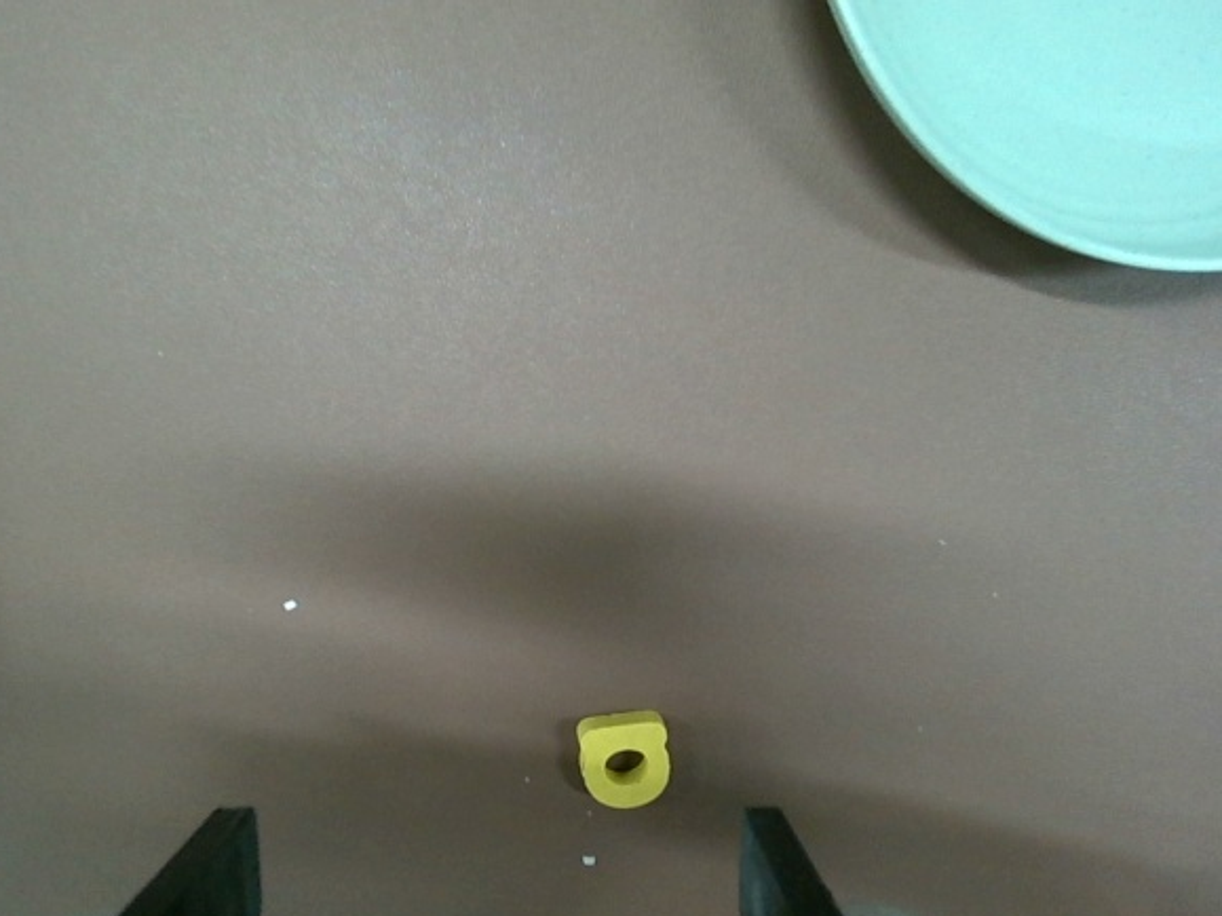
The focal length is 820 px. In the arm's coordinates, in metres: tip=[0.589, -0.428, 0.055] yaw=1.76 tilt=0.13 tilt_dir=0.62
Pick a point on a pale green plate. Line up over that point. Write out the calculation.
Pale green plate: at (1052, 127)
Going straight down, the gripper lands at: (503, 695)
Error right in the image ≈ 0.139 m
Error up in the image ≈ 0.145 m
Image right, in the arm's axes = (cos(yaw), sin(yaw)) = (cos(1.76), sin(1.76)) = (-0.188, 0.982)
Image up, in the arm's axes = (-sin(yaw), cos(yaw)) = (-0.982, -0.188)
Move = error right · image right + error up · image up = 0.139 · (-0.188, 0.982) + 0.145 · (-0.982, -0.188) = (-0.169, 0.109) m
Goal = tip + move = (0.589, -0.428) + (-0.169, 0.109) = (0.420, -0.319) m
Length of the move = √((-0.169)² + 0.109²) = 0.201 m
Lined up before the move (within 0.02 m)? 0.201 ≥ 0.02, so no
